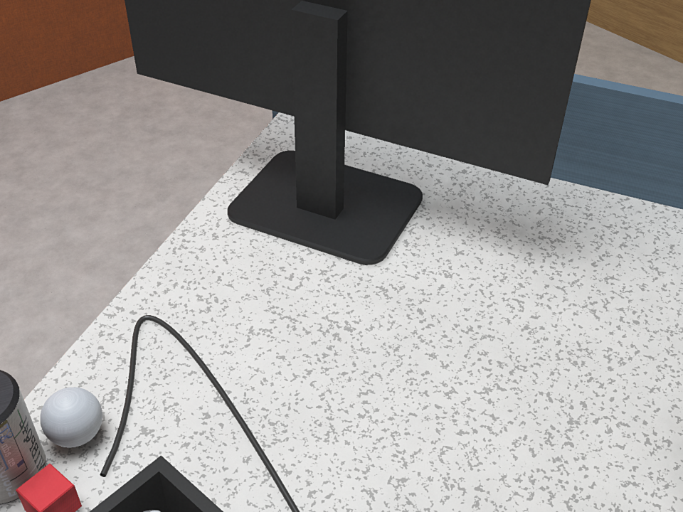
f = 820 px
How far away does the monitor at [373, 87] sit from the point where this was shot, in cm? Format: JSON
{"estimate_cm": 92.3}
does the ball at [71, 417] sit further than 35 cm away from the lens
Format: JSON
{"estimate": true}
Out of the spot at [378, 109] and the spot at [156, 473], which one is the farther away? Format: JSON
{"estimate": "spot at [378, 109]"}
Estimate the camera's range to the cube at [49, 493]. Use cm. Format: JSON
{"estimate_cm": 71.4}
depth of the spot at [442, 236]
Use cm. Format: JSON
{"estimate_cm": 103.3}
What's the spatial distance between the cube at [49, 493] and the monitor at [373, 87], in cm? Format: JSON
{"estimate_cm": 53.4}
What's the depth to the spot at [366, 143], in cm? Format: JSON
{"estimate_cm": 118.6}
